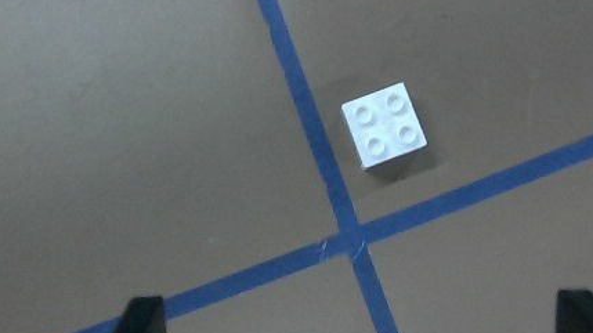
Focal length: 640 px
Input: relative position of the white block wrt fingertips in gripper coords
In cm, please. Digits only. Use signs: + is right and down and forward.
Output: [2.2, -2.2, 14.7]
